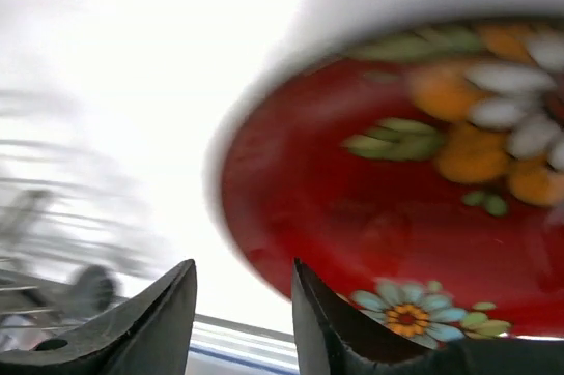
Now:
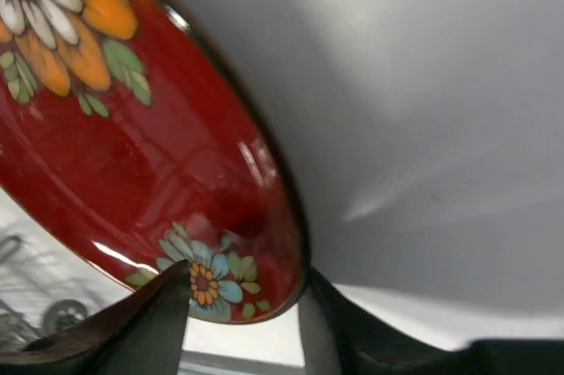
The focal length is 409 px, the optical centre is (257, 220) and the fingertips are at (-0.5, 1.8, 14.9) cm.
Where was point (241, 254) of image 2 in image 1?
[493, 317]
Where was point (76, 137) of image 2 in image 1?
[411, 206]
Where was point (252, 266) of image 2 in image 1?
[501, 327]
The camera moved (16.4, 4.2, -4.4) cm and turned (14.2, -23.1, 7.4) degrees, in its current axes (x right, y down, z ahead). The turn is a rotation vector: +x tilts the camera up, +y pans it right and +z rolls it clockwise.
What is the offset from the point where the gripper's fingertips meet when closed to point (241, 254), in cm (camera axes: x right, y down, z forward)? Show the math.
Match in image 1: (493, 317)
Lens distortion: small
With the camera's turn undone = (493, 317) rotated by (-14.2, 23.1, -7.4) degrees = (888, 447)
Parallax in x = 888 − 241 = 647 px
Pixels from centre = 888 − 257 = 631 px
Depth = (focal length × move right − pixels from centre × move ahead) ÷ parallax = (409 × 16.4 − 631 × (-4.4)) ÷ 647 = (6707.6 − (-2776.4)) ÷ 647 = 9484 ÷ 647 = 14.7 cm
Right of the camera = (x − centre x) × depth ÷ focal length = (241 − 257) × 14.7 ÷ 409 = -0.6 cm
Down from the camera = (y − centre y) × depth ÷ focal length = (254 − 220) × 14.7 ÷ 409 = 1.2 cm
From the fingertips = (right, down, depth) − fingertips = (-0.6, 1.2, 14.7) − (-0.5, 1.8, 14.9) = (-0.1, -0.6, -0.2) cm
Between the fingers? yes
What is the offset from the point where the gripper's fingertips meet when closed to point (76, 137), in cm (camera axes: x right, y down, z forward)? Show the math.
Match in image 1: (411, 206)
Lens distortion: small
With the camera's turn undone = (411, 206) rotated by (-14.2, 23.1, -7.4) degrees = (658, 282)
Parallax in x = 658 − 76 = 582 px
Pixels from centre = 658 − 257 = 401 px
Depth = (focal length × move right − pixels from centre × move ahead) ÷ parallax = (409 × 16.4 − 401 × (-4.4)) ÷ 582 = (6707.6 − (-1764.4)) ÷ 582 = 8472 ÷ 582 = 14.6 cm
Right of the camera = (x − centre x) × depth ÷ focal length = (76 − 257) × 14.6 ÷ 409 = -6.5 cm
Down from the camera = (y − centre y) × depth ÷ focal length = (137 − 220) × 14.6 ÷ 409 = -3.0 cm
From the fingertips = (right, down, depth) − fingertips = (-6.5, -3.0, 14.6) − (-0.5, 1.8, 14.9) = (-6.0, -4.8, -0.3) cm
Between the fingers? no
